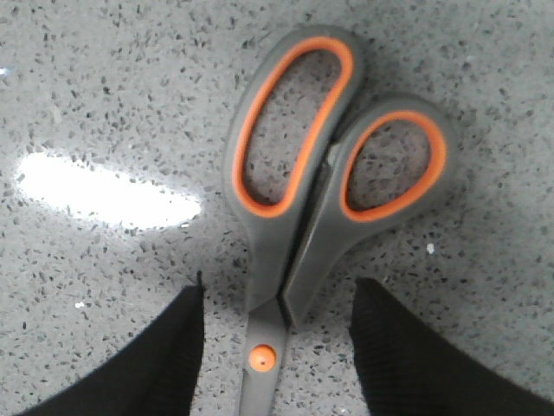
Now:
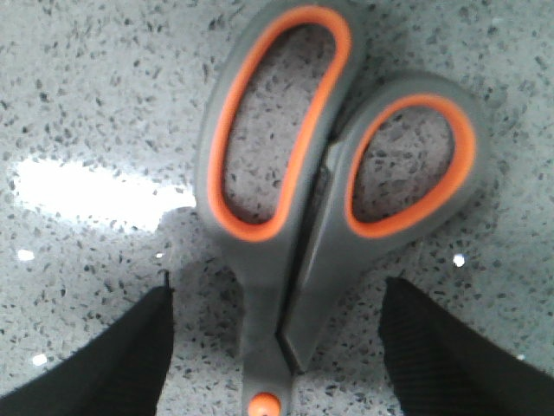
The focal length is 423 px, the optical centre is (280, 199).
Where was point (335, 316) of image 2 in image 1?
[325, 288]
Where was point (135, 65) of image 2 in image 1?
[181, 71]
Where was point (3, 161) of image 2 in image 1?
[68, 139]
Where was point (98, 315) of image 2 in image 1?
[131, 271]
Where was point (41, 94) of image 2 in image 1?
[105, 88]
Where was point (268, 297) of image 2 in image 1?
[273, 265]
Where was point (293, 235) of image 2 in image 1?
[297, 216]
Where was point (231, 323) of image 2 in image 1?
[240, 286]
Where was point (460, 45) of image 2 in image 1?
[440, 75]
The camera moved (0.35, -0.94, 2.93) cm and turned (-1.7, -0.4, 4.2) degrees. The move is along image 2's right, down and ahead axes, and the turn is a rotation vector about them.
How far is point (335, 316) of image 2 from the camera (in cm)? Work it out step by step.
Match in image 1: (325, 288)
Lens distortion: small
With the camera's turn undone = (325, 288) rotated by (1.7, 0.4, -4.2) degrees = (334, 271)
Parallax in y = 271 − 316 = -45 px
Pixels from centre = 271 − 199 = 72 px
Depth = (focal length × move down − pixels from centre × move ahead) / parallax = (423 × (-0.94) − 72 × 2.93) / (-45) = (-397.62 − 210.96) / (-45) = -608.58 / (-45) = 13.5 cm
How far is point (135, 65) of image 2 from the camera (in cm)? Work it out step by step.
Match in image 1: (181, 71)
Lens distortion: small
With the camera's turn undone = (181, 71) rotated by (1.7, 0.4, -4.2) degrees = (174, 65)
Parallax in x = 174 − 135 = 39 px
Pixels from centre = 174 − 280 = -106 px
Depth = (focal length × move right − pixels from centre × move ahead) / parallax = (423 × 0.35 − (-106) × 2.93) / 39 = (148.05 − (-310.58)) / 39 = 458.63 / 39 = 11.8 cm
